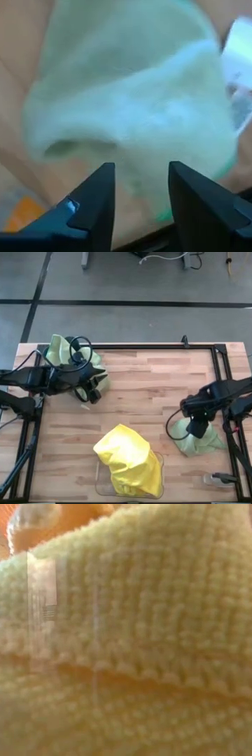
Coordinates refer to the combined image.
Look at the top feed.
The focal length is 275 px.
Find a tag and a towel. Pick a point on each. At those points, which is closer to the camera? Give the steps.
Tag: pixel (243, 51), depth: about 22.4 cm
Towel: pixel (132, 98), depth: about 16.8 cm
Comparison: 16.8 < 22.4
Closer to the camera: towel
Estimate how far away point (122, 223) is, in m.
0.329
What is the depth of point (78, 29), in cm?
23.2
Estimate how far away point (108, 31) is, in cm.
20.1
